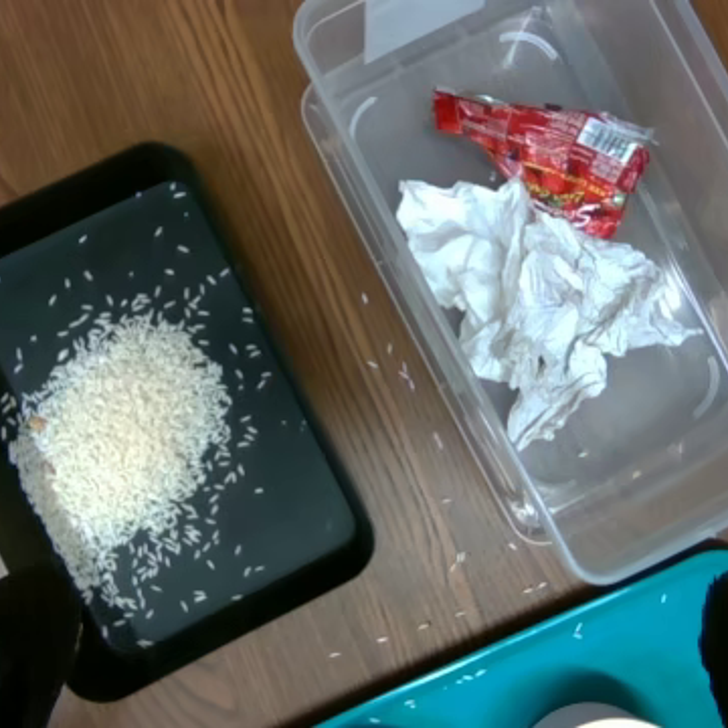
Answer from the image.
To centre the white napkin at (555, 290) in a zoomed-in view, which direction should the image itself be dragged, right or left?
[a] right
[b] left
b
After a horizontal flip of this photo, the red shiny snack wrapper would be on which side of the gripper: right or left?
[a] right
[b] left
b
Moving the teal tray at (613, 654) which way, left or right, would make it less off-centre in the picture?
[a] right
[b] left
b
